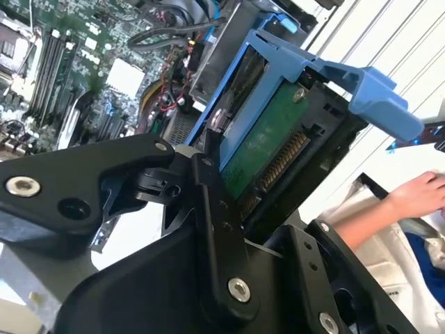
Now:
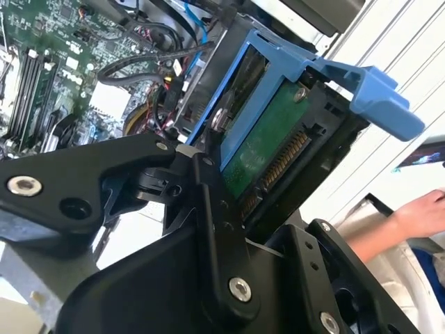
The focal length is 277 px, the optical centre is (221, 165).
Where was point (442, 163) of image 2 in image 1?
[434, 144]
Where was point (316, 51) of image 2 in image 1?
[316, 22]
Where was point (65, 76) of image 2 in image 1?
[84, 55]
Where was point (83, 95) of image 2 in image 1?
[100, 74]
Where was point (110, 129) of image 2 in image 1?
[125, 106]
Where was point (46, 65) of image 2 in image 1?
[68, 44]
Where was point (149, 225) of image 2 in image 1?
hidden
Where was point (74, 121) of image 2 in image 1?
[93, 97]
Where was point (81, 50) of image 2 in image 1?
[99, 31]
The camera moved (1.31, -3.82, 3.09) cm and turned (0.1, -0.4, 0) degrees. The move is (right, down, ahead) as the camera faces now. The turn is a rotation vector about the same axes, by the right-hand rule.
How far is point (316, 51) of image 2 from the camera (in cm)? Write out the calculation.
In image 1: (316, 22)
Lens distortion: small
With the camera's turn undone = (316, 22) rotated by (-0.1, 0.4, 0) degrees = (318, 22)
Parallax in y = 22 − 51 = -29 px
Pixels from centre = 22 − 165 = -143 px
Depth = (focal length × move down − pixels from centre × move ahead) / parallax = (277 × (-3.82) − (-143) × 3.09) / (-29) = (-1058.14 − (-441.87)) / (-29) = -616.27 / (-29) = 21.3 cm
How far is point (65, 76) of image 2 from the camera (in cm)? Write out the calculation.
In image 1: (84, 55)
Lens distortion: small
With the camera's turn undone = (84, 55) rotated by (-0.1, 0.4, 0) degrees = (86, 56)
Parallax in x = 86 − 65 = 21 px
Pixels from centre = 86 − 221 = -135 px
Depth = (focal length × move right − pixels from centre × move ahead) / parallax = (277 × 1.31 − (-135) × 3.09) / 21 = (362.87 − (-417.15)) / 21 = 780.02 / 21 = 37.1 cm
